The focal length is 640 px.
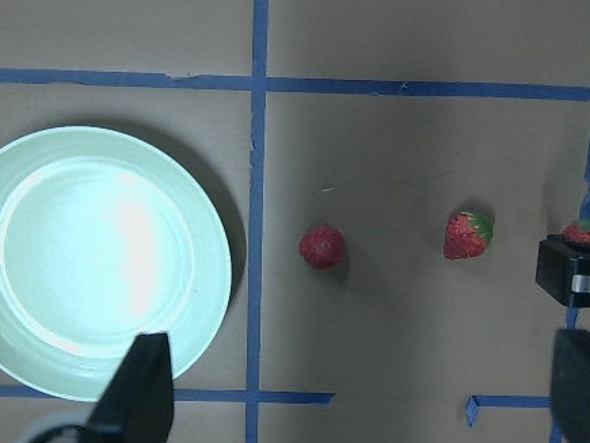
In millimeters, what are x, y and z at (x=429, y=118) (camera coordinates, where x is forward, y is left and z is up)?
(435, -93, 72)

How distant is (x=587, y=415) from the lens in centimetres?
12.7

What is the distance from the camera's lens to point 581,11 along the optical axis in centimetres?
41.5

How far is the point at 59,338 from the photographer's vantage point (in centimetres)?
47.3

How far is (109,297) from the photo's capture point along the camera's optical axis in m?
0.466

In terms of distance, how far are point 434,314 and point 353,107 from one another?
0.166 metres

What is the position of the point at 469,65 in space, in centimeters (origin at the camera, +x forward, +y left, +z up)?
(42.5, -11.9, 10.6)

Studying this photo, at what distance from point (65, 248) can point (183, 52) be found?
163 mm

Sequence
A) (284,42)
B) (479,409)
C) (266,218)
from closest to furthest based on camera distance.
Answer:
(284,42) → (266,218) → (479,409)

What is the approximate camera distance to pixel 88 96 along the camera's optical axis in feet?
1.428

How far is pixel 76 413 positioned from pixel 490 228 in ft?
1.111

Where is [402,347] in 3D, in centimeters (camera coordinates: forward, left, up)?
(47.9, -8.1, -9.5)

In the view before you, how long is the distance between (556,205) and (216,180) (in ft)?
0.800

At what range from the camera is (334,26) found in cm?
42.0

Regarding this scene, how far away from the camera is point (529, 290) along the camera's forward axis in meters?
0.466

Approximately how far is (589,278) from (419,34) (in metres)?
0.195

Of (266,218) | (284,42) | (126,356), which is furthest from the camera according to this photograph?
(266,218)

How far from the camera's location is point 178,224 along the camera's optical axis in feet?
1.477

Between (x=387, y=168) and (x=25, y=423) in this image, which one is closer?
(x=387, y=168)

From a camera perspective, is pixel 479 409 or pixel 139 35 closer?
pixel 139 35

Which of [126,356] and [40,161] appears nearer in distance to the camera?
[126,356]

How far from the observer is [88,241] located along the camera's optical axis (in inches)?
17.95
